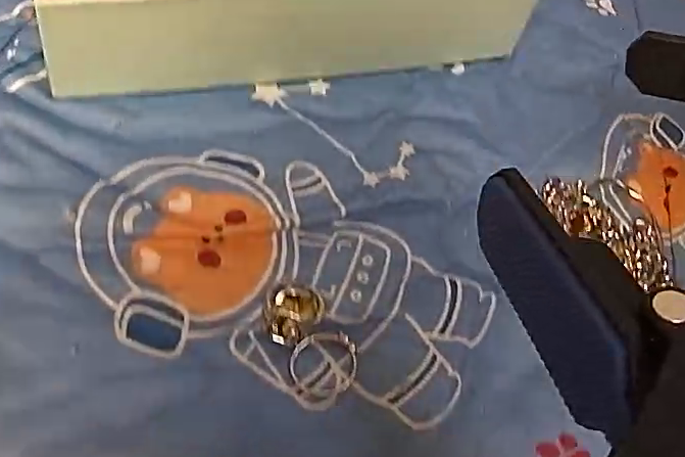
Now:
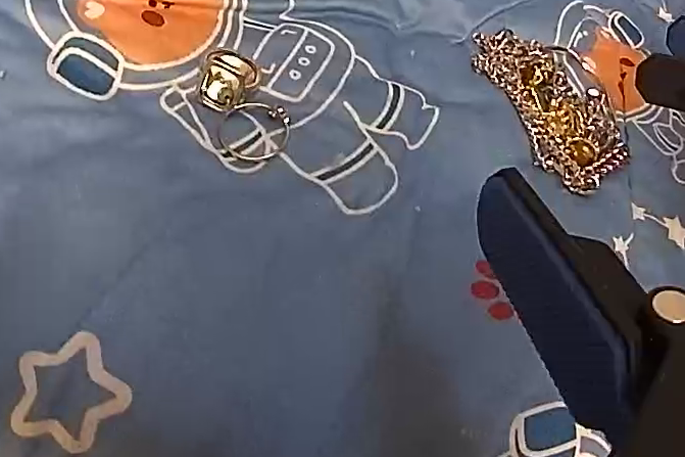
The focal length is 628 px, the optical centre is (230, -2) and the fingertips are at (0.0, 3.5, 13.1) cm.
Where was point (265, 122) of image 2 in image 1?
[333, 351]
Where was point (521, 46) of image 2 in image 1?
[569, 194]
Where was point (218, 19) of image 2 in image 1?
[273, 245]
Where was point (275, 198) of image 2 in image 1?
[350, 428]
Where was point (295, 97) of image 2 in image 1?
[358, 319]
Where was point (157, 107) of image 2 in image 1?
[227, 353]
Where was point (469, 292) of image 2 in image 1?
out of view
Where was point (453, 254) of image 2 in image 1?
[516, 442]
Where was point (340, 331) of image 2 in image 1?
out of view
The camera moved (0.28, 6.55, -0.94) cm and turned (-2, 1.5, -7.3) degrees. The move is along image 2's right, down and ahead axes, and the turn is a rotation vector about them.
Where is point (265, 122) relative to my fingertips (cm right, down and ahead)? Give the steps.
Same point in image 1: (333, 351)
Lens distortion: too large to triangulate
Depth by eye ≈ 17.4 cm
Right of the camera = (x − centre x) × depth ÷ focal length = (265 − 230) × 17.4 ÷ 628 = 1.0 cm
Down from the camera = (y − centre y) × depth ÷ focal length = (122 − (-2)) × 17.4 ÷ 628 = 3.4 cm
From the fingertips = (right, down, depth) − fingertips = (1.0, 3.4, 17.4) − (0.0, 3.5, 13.1) = (1.0, -0.1, 4.3) cm
Would closing now pinch that exact spot? no
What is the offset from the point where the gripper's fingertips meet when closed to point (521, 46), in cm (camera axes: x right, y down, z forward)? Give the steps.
Same point in image 1: (569, 194)
Lens distortion: too large to triangulate
Depth by eye ≈ 22.7 cm
Right of the camera ≈ 11.4 cm
Down from the camera ≈ 1.9 cm
From the fingertips = (right, down, depth) − fingertips = (11.4, 1.9, 22.7) − (0.0, 3.5, 13.1) = (11.4, -1.6, 9.6) cm
Would closing now pinch that exact spot? no
